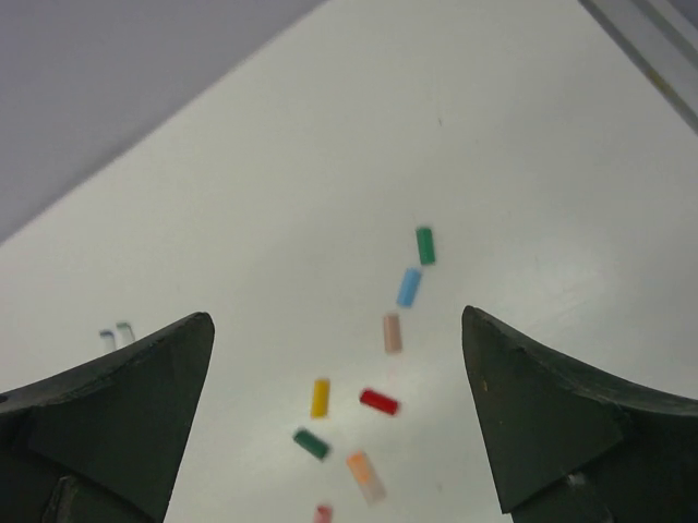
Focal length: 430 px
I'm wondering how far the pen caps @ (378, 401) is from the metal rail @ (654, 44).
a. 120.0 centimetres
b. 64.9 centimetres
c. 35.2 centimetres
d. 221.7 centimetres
c. 35.2 centimetres
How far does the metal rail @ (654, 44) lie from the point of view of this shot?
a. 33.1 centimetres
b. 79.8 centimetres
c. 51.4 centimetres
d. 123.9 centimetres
a. 33.1 centimetres
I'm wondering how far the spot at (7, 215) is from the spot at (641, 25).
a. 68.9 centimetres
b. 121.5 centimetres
a. 68.9 centimetres
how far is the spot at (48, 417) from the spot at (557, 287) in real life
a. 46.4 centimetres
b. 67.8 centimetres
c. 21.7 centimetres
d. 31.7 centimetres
d. 31.7 centimetres
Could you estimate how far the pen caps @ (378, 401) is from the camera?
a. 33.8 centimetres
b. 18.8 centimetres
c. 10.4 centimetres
a. 33.8 centimetres
